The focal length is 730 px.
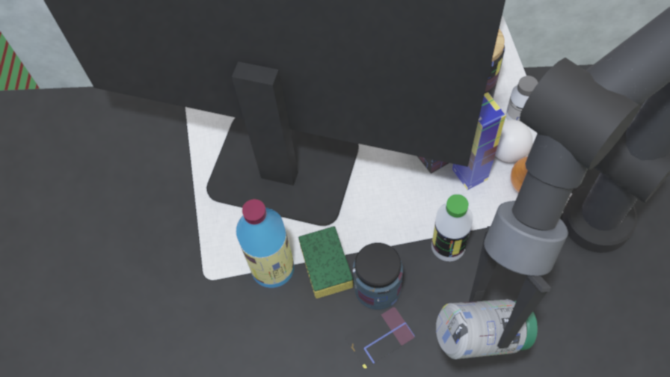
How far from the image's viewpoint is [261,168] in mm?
1140

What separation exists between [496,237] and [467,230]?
0.742 feet

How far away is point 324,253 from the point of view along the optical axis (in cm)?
107.6

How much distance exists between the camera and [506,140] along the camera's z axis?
1.12 m

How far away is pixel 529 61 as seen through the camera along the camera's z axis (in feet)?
5.85

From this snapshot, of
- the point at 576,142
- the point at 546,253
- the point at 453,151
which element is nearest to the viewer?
the point at 576,142

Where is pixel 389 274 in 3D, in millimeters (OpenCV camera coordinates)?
(73, 116, 987)

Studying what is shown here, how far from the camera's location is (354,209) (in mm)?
1148

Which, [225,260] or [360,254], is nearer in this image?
[360,254]

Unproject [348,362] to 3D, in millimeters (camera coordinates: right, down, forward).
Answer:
(19, 246, 1036)

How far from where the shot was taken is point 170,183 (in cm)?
118.6

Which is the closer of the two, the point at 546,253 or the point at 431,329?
the point at 546,253

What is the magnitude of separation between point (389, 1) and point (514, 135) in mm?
429

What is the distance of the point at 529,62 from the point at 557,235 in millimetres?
1101

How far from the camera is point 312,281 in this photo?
105.6cm

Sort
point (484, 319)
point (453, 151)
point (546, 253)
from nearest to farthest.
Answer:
point (546, 253) → point (484, 319) → point (453, 151)

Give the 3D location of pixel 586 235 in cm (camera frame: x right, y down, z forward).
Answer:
(36.9, 6.8, 107.0)

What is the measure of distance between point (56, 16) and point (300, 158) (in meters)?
0.42

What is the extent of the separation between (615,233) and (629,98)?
41.3cm

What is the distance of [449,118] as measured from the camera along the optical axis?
928mm

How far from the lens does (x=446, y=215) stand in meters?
1.00

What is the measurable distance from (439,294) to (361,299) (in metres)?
0.12
